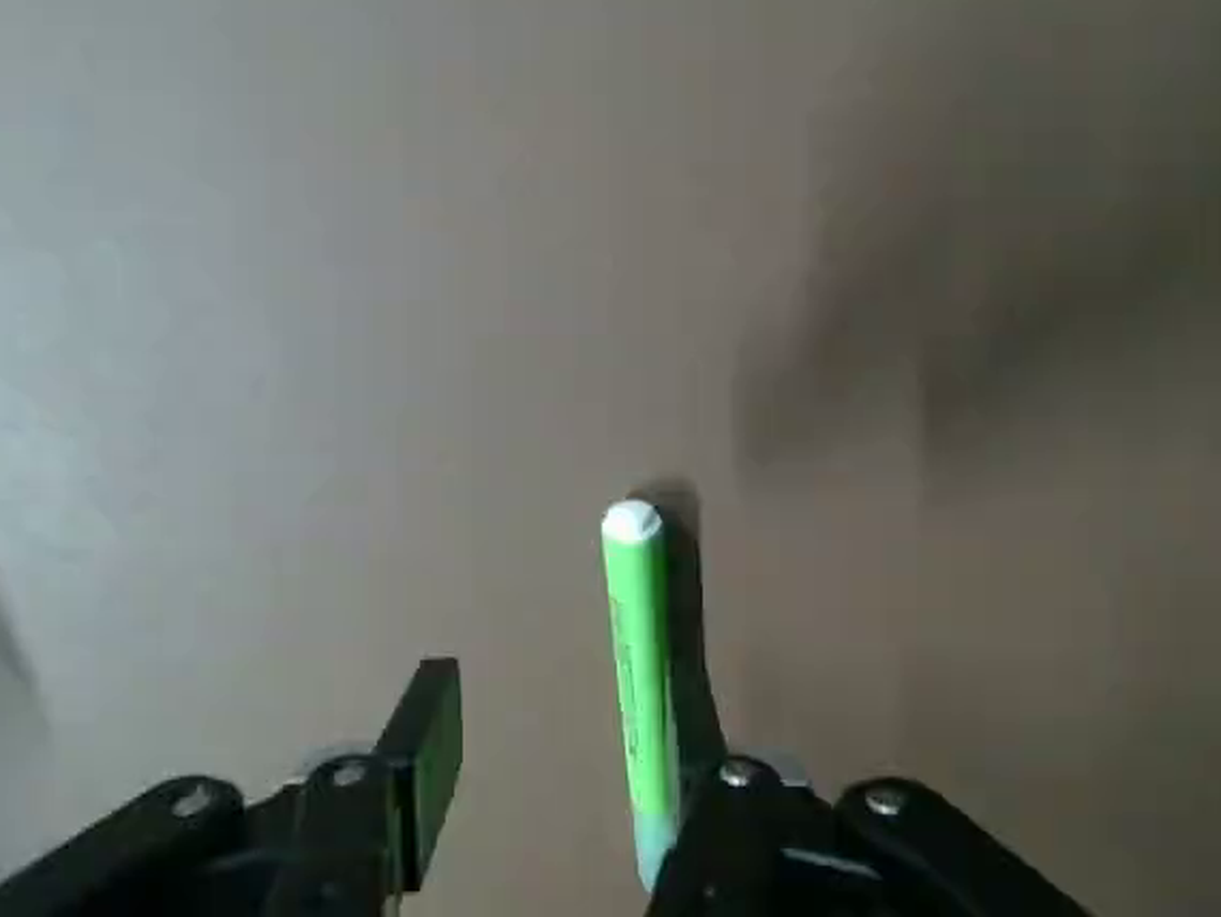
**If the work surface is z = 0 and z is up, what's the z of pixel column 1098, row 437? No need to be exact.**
roughly 0 centimeters

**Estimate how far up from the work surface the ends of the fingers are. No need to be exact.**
roughly 7 centimeters

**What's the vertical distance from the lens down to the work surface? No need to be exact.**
roughly 19 centimeters

